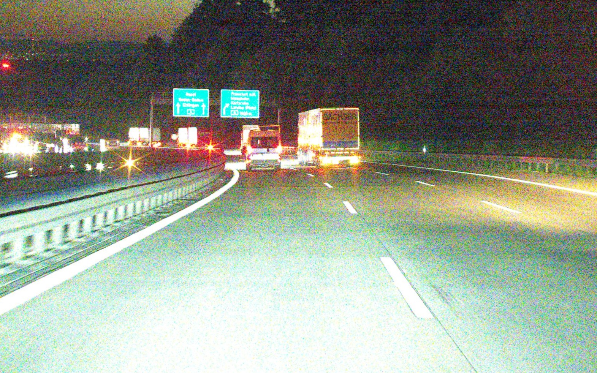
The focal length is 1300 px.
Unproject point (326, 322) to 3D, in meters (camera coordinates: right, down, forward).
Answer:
(0.25, 1.19, 11.48)

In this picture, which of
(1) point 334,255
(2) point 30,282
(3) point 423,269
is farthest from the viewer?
(1) point 334,255

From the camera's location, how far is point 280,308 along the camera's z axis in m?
12.5

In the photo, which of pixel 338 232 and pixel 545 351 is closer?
pixel 545 351

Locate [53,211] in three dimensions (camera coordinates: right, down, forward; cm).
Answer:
(-319, 32, 1697)

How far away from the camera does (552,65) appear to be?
7980 centimetres

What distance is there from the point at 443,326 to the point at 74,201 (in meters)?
8.64

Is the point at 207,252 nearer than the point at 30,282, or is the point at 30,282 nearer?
the point at 30,282

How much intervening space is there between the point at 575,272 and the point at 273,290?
4392 millimetres

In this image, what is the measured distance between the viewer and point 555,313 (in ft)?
40.2

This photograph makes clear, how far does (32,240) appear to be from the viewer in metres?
16.6

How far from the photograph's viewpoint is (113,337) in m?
10.5

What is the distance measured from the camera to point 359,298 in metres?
13.3

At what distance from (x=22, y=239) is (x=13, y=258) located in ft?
4.54

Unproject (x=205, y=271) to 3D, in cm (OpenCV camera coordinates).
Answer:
(-115, 104, 1602)

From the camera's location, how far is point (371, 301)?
42.9 feet

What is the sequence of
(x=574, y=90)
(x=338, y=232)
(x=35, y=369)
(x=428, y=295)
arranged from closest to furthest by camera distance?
(x=35, y=369)
(x=428, y=295)
(x=338, y=232)
(x=574, y=90)

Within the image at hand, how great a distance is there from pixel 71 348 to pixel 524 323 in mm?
4083

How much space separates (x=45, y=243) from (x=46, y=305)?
5.88 m

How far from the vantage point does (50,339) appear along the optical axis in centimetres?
1034

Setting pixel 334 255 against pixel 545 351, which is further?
pixel 334 255

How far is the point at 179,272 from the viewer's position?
1595cm

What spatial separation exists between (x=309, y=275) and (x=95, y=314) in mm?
4272
